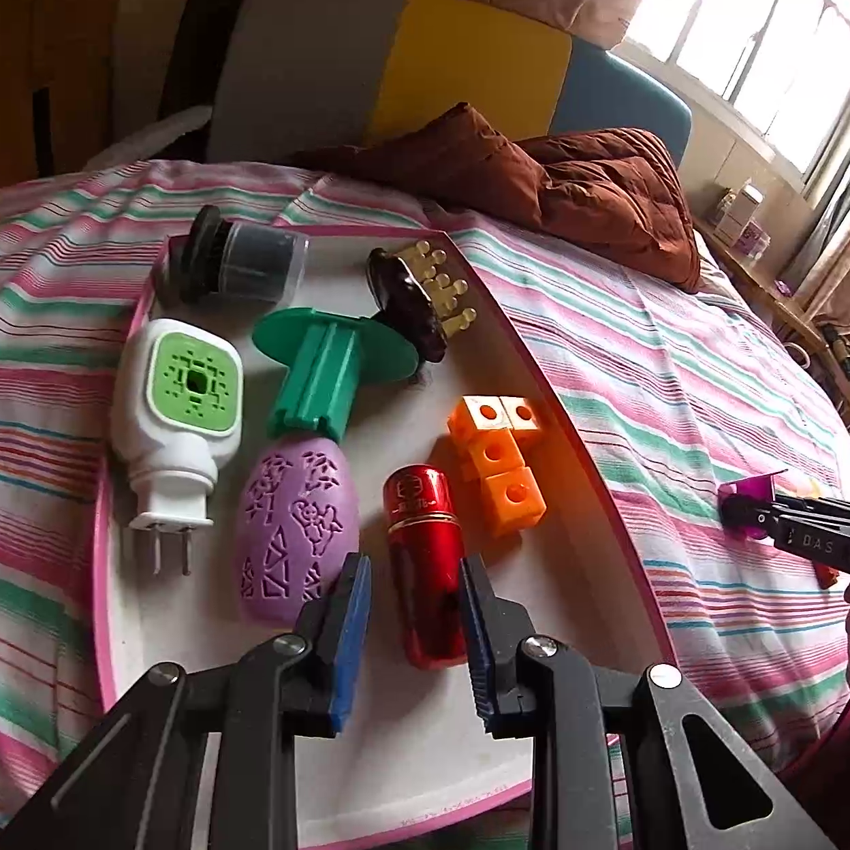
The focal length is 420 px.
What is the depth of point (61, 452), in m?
0.14
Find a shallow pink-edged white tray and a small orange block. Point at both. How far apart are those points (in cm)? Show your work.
Shallow pink-edged white tray: at (412, 765), depth ≈ 11.2 cm
Small orange block: at (514, 503), depth ≈ 15.5 cm
Gap in the image plane ≈ 9.3 cm
Depth gap = 15.5 - 11.2 = 4.3 cm
Distance = √(gap in the image plane² + depth gap²) = √(9.3² + 4.3²) = 10.2 cm
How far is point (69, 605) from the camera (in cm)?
10.8
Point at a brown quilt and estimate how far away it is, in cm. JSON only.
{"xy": [601, 190], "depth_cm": 37.6}
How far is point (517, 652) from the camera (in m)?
0.08
